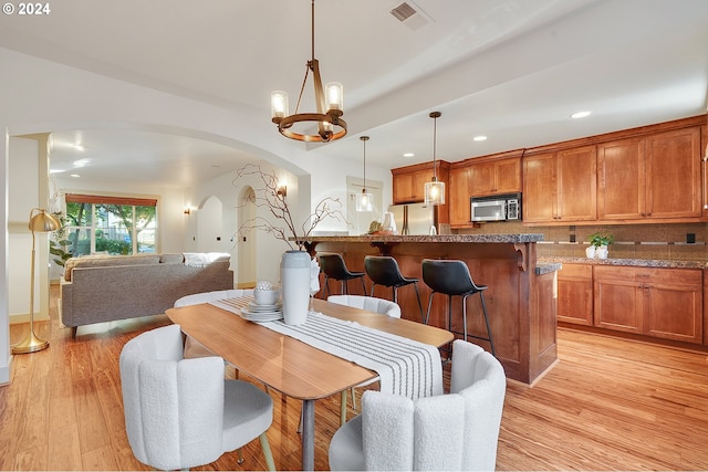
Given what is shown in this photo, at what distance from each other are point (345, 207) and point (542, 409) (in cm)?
353

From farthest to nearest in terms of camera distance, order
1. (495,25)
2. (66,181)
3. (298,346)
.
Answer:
1. (66,181)
2. (495,25)
3. (298,346)

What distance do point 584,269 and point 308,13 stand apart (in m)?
3.80

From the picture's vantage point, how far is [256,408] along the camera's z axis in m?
1.28

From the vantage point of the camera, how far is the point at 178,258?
14.2 ft

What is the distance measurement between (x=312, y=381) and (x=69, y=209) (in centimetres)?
1040

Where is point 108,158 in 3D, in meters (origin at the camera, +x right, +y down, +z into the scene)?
(-4.29, -1.36, 5.81)

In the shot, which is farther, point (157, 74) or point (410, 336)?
point (157, 74)

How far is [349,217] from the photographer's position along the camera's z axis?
5086mm

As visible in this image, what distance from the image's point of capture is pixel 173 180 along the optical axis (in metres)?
8.02

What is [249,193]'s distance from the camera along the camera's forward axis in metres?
6.98

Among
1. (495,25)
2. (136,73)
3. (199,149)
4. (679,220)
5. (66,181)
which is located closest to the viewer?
(495,25)

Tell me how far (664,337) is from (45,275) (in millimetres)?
7293

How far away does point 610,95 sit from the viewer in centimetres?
280

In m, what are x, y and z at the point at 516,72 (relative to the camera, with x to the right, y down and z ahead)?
(1.19, -1.20, 2.43)

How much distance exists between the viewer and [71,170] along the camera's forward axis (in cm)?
679

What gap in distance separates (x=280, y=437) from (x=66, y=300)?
10.4 feet

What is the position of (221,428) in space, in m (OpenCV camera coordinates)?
(-0.41, 0.60, 1.04)

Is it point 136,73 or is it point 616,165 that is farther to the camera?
point 616,165

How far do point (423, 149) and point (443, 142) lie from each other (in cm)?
42

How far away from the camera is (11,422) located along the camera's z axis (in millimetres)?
1951

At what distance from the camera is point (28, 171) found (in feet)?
14.1

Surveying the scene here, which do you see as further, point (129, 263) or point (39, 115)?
point (129, 263)
